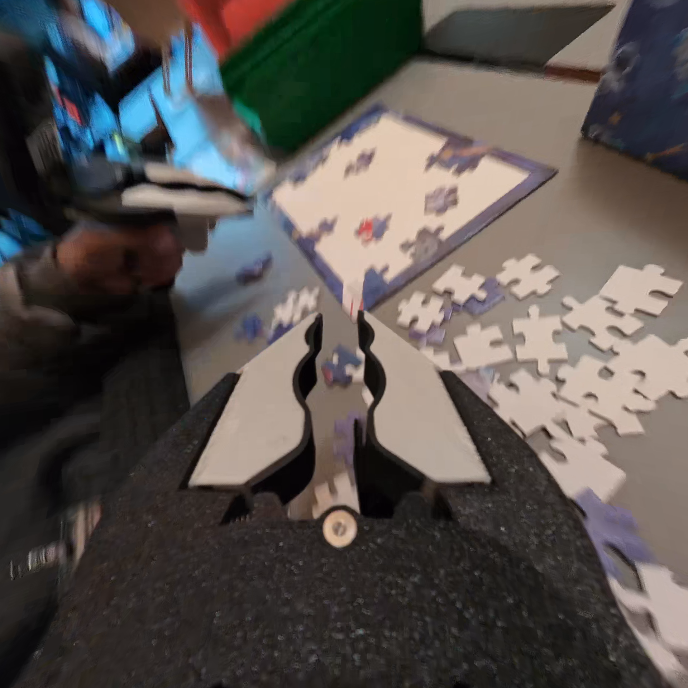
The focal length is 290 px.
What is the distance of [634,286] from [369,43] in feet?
1.521

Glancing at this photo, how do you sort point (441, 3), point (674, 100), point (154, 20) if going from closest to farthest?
point (674, 100) < point (441, 3) < point (154, 20)

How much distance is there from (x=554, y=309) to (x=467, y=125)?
0.247 m

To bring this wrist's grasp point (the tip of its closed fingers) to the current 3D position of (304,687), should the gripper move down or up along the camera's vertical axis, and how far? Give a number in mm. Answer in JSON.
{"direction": "down", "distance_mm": 58}

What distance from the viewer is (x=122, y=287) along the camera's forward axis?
0.309m

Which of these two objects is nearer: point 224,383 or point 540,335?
point 224,383

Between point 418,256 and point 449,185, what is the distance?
0.090 m

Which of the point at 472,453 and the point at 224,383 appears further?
the point at 224,383

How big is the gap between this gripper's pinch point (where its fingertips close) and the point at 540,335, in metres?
0.138

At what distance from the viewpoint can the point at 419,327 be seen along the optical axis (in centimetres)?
22.9

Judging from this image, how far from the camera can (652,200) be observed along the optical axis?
7.97 inches

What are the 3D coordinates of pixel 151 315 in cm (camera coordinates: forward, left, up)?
(37.3, 24.9, 3.7)

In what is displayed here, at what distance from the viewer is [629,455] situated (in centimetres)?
15.0

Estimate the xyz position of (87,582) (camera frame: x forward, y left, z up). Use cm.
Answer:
(4.8, 4.3, -4.0)

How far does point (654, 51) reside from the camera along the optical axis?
18.8 centimetres

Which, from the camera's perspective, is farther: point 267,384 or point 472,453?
point 267,384

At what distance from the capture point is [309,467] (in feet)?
0.250

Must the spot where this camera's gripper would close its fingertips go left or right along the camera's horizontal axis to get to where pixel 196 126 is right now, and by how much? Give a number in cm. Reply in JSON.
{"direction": "left", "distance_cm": 37.1}

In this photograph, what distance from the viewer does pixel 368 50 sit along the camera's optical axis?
406mm

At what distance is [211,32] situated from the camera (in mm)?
540

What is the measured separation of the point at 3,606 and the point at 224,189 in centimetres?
36.2

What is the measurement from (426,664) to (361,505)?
16.5 centimetres

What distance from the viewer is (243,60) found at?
500 millimetres

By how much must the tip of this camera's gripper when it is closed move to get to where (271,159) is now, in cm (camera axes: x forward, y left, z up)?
(32.2, 11.9, 28.7)

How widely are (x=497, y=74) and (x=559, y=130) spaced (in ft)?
0.465

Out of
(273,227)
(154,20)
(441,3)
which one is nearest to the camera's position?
(273,227)

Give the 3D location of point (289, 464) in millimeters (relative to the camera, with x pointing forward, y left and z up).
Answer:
(68, 13, -28)
